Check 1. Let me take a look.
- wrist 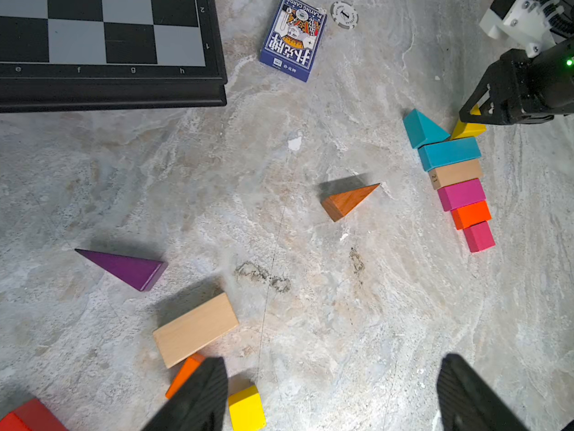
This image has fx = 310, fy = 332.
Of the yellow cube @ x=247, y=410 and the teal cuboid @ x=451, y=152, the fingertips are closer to the yellow cube.
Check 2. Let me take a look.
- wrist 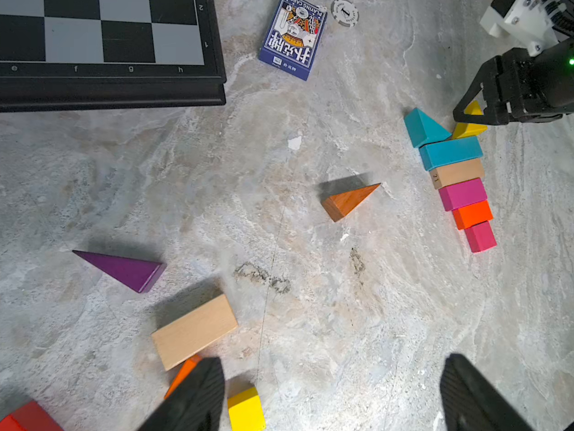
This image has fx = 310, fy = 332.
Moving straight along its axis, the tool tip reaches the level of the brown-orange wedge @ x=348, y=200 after 21 cm.
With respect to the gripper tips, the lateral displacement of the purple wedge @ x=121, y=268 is 16 cm left.
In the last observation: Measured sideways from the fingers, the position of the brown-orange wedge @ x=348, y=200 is 2 cm right.
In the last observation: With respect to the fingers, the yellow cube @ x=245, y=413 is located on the left.
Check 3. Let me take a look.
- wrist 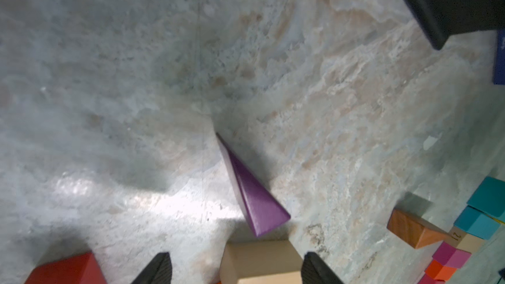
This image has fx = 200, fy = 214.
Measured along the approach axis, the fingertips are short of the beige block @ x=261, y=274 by 2 cm.
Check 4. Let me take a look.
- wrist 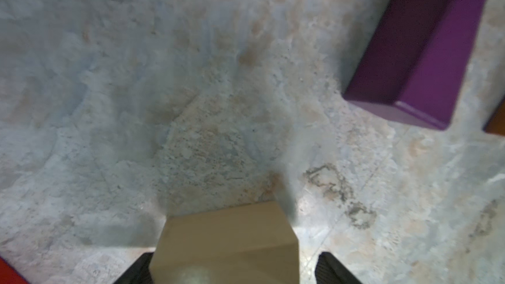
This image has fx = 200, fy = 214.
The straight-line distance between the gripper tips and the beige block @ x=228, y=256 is 2 cm.
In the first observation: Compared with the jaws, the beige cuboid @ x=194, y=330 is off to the left.
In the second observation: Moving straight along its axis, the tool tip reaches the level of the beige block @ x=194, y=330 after 11 cm.
